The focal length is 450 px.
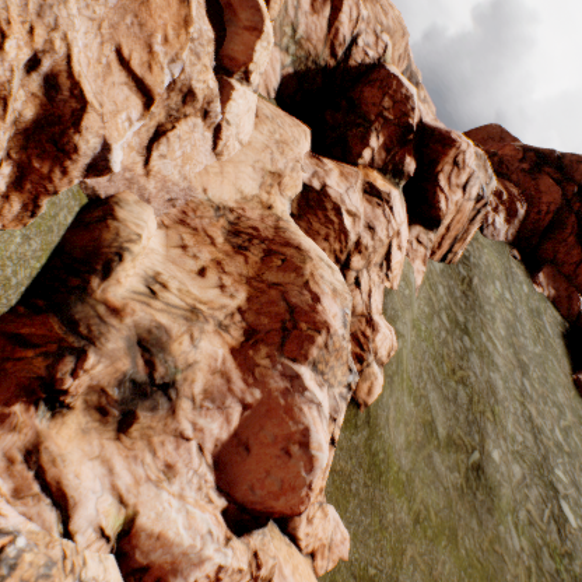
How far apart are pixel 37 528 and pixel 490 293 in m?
28.0

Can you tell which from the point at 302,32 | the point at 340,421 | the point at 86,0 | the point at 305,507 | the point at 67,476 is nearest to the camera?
the point at 86,0

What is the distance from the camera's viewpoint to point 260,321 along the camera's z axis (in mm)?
9965

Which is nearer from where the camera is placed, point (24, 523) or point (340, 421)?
point (24, 523)

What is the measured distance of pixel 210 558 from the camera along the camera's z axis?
7.61m

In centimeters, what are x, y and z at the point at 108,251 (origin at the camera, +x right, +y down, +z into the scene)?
(-319, -75, 824)

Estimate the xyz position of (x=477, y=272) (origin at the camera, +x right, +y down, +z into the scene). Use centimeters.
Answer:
(1239, -131, 2847)

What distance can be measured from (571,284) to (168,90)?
41.7 meters

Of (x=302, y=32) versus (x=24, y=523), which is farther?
(x=302, y=32)

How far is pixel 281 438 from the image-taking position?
354 inches

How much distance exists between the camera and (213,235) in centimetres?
1082

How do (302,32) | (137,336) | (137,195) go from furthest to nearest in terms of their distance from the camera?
(302,32) > (137,195) > (137,336)

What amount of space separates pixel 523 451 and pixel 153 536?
2232 centimetres

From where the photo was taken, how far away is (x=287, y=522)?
11.1 meters

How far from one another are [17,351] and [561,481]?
2834 centimetres

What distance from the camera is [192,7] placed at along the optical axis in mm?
6942

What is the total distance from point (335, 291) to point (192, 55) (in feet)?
20.9

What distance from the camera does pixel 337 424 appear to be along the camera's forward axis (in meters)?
10.6

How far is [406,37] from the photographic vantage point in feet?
72.8

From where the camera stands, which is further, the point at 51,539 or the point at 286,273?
the point at 286,273

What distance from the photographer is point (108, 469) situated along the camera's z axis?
24.7 ft

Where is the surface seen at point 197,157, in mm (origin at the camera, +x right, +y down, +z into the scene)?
(-2267, -3368, 11189)

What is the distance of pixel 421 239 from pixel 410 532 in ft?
41.2
